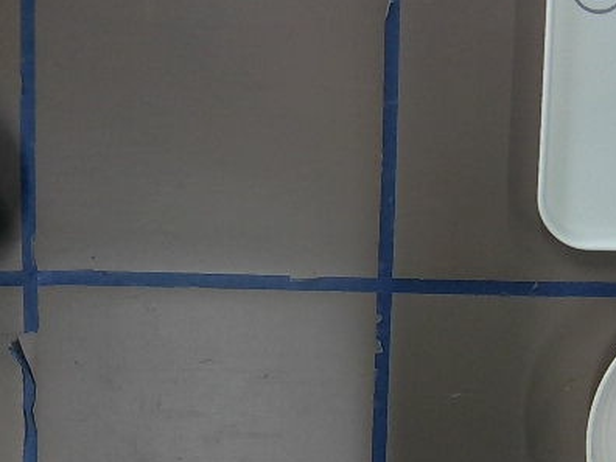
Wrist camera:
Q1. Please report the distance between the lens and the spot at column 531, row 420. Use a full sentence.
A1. The distance from the camera to the spot at column 531, row 420 is 0.476 m.

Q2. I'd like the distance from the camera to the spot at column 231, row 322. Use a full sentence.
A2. The z-distance from the camera to the spot at column 231, row 322 is 0.488 m.

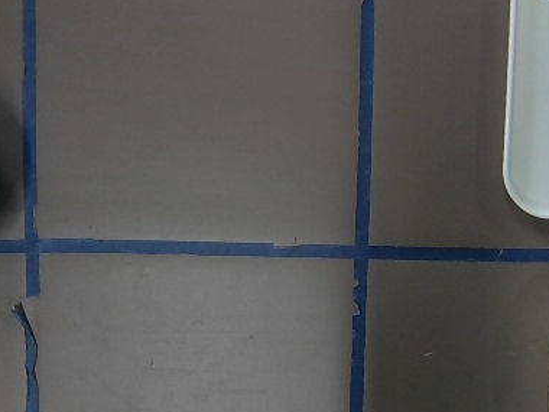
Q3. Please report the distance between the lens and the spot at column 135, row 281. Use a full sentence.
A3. The distance from the camera to the spot at column 135, row 281 is 0.494 m.

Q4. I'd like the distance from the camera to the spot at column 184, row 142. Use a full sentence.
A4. The z-distance from the camera to the spot at column 184, row 142 is 0.491 m.

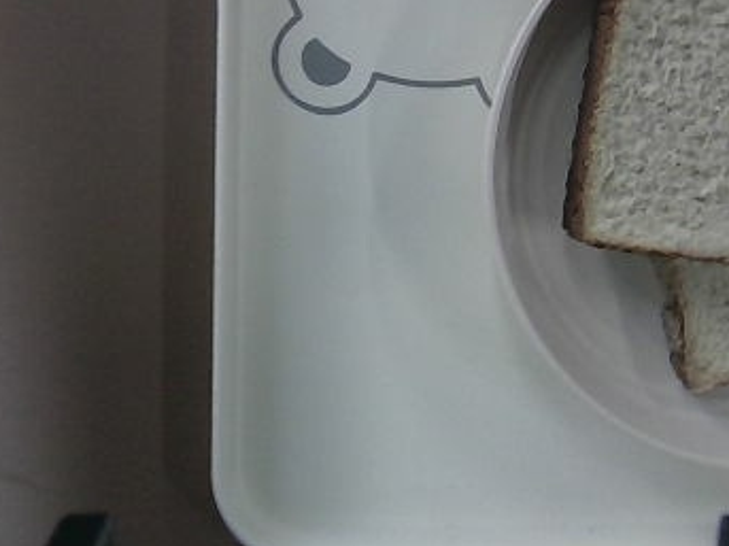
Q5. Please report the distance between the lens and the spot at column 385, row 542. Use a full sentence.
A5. The distance from the camera to the spot at column 385, row 542 is 0.348 m.

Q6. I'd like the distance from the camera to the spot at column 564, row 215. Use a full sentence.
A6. The z-distance from the camera to the spot at column 564, row 215 is 0.320 m.

